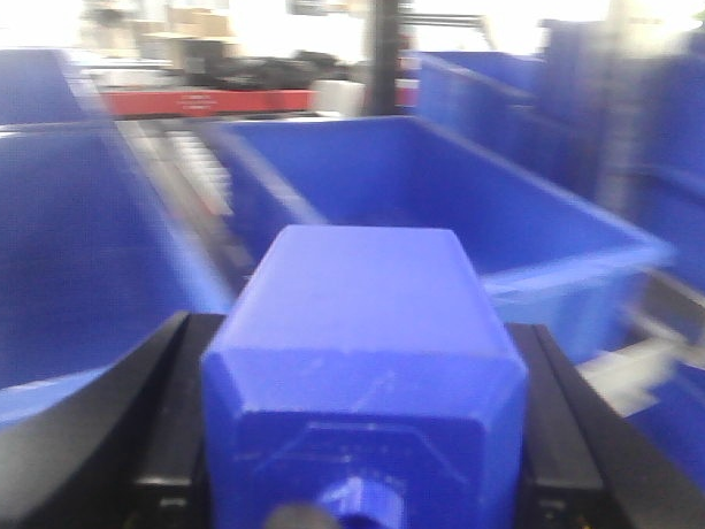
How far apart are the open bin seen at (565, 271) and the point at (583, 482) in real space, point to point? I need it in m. 0.496 m
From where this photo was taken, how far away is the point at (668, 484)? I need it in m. 0.072 m
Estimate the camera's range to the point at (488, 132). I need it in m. 1.056 m
